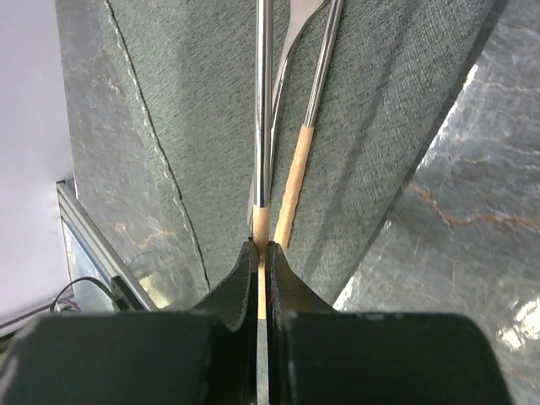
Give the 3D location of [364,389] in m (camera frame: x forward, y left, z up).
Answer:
(0.029, -0.009, -0.017)

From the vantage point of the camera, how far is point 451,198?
13.1 centimetres

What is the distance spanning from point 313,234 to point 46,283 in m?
0.675

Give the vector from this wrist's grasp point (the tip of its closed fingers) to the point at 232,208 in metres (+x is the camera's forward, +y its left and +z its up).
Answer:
(0.081, 0.023, 0.017)

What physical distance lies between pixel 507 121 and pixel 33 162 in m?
0.587

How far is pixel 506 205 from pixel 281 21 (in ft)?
0.417

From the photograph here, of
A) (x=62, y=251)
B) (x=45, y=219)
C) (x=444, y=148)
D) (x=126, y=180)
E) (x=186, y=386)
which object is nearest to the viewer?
(x=186, y=386)

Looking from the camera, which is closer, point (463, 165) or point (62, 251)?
point (463, 165)

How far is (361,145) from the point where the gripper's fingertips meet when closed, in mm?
65

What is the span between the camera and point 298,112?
169 mm

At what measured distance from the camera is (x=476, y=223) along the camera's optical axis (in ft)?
0.418

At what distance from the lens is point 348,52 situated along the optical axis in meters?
0.142

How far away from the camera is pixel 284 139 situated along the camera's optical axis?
0.180m

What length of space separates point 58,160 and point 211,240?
407 mm

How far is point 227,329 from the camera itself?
0.042 metres

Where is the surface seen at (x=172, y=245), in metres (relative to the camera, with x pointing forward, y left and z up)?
(0.314, 0.091, -0.040)

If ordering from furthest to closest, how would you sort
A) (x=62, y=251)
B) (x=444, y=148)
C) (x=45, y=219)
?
(x=62, y=251) > (x=45, y=219) > (x=444, y=148)

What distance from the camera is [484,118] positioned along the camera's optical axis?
0.380 feet

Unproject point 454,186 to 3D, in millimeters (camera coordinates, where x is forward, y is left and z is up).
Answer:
(129, -73, 6)

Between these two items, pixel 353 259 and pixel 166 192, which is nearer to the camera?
pixel 353 259

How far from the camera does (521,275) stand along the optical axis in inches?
4.81

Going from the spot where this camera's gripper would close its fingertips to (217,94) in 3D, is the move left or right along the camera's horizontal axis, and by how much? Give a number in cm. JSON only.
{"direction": "left", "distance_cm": 3.0}

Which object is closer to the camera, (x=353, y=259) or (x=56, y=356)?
(x=56, y=356)

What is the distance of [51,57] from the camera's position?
42.9 cm

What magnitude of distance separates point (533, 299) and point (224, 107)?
17.9 centimetres

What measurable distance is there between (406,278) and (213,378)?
140mm

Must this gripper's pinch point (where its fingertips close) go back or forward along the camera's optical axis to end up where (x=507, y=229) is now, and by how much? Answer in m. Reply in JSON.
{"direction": "back", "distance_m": 0.028}
